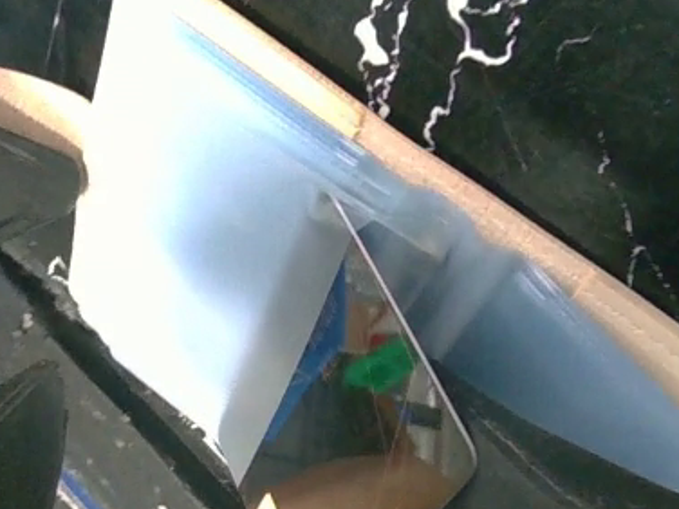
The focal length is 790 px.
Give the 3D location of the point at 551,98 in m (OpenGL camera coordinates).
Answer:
(0.030, 0.022, -0.118)

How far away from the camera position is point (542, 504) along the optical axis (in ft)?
0.27

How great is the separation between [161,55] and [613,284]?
3.63 inches

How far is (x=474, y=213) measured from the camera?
12.9 cm

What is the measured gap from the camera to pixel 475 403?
0.12 m

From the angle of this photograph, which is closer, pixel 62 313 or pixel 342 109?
pixel 342 109

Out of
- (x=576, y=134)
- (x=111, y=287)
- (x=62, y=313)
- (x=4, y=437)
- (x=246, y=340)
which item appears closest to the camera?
(x=4, y=437)

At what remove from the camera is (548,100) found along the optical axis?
11.8cm

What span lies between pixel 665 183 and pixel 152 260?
0.11m

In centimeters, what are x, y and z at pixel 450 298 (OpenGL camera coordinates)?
(1.8, -0.7, -13.4)

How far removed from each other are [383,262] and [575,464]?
0.05 m

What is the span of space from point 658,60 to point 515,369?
0.05 meters

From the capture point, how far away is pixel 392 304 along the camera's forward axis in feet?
0.41

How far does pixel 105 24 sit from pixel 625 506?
13.5 cm

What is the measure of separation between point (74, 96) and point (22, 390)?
0.09m

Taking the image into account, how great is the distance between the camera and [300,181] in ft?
0.47

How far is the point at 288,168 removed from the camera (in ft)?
0.47

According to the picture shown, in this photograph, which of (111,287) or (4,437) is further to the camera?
(111,287)

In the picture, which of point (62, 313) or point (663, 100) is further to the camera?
point (62, 313)

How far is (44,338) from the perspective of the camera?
9.90 inches

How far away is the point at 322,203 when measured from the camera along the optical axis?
0.466ft

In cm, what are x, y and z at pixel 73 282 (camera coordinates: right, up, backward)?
(-7.4, -0.8, -21.0)

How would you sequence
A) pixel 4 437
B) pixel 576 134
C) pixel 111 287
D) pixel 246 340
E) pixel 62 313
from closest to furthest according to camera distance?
pixel 4 437 < pixel 576 134 < pixel 246 340 < pixel 111 287 < pixel 62 313
